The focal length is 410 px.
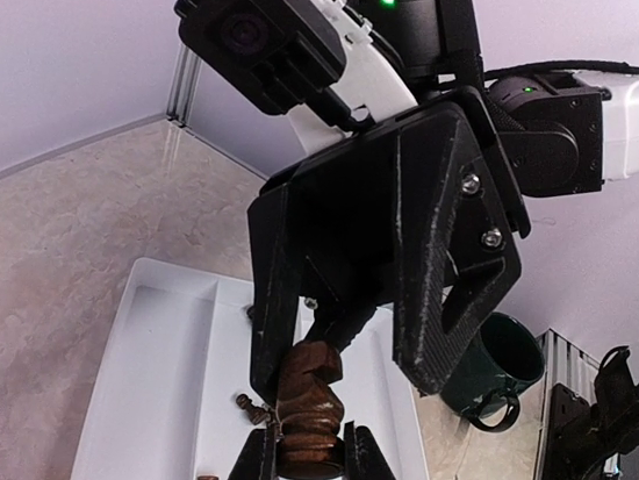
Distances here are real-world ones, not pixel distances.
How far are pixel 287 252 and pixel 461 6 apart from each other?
15.1 centimetres

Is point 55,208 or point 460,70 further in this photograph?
point 55,208

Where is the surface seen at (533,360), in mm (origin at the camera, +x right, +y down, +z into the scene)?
(225, 126, 378)

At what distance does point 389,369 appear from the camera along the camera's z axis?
39.9cm

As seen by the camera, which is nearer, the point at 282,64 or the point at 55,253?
the point at 282,64

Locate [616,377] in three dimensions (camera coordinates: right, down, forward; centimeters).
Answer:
(30.9, 14.1, 33.3)

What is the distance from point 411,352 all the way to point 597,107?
165 millimetres

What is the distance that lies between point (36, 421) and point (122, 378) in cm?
8.2

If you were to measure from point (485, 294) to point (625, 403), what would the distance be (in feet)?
1.137

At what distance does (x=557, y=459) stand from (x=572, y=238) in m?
0.295

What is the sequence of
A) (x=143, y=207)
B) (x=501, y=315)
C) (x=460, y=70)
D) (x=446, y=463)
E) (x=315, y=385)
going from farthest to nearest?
(x=143, y=207)
(x=501, y=315)
(x=446, y=463)
(x=460, y=70)
(x=315, y=385)

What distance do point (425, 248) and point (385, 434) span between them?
1.017ft

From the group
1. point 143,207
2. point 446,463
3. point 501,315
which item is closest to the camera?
point 446,463

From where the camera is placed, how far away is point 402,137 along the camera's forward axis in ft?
0.399

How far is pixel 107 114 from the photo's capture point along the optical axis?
1.853 ft

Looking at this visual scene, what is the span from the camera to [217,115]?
26.80 inches

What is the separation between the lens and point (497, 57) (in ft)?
1.458

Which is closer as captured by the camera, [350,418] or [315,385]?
[315,385]

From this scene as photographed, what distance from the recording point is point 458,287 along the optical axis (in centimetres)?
12.7

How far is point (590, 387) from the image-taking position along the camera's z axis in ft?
1.617

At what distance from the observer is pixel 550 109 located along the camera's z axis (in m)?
0.165

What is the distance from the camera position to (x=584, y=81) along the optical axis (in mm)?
172

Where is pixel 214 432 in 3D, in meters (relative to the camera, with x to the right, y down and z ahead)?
(-0.082, 0.152, 0.292)
